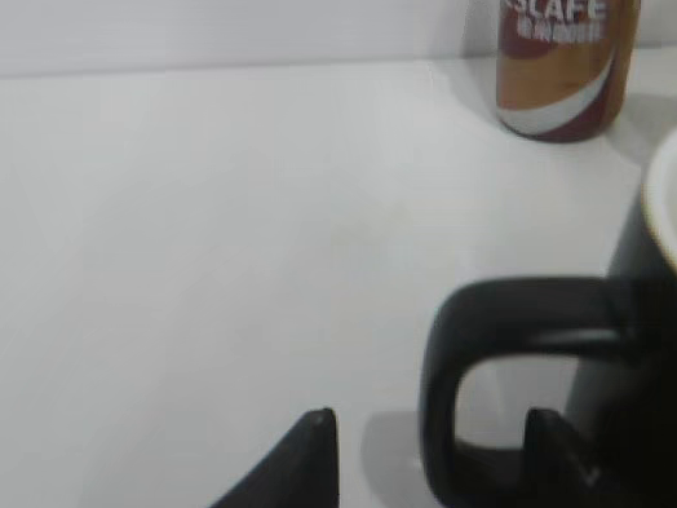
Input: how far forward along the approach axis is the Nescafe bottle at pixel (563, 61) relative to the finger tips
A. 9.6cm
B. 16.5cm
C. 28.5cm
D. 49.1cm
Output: B
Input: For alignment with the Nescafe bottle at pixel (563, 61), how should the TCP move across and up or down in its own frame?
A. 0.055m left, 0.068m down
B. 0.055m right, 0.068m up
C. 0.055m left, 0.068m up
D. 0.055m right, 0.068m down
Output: B
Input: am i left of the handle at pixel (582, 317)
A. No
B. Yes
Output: B
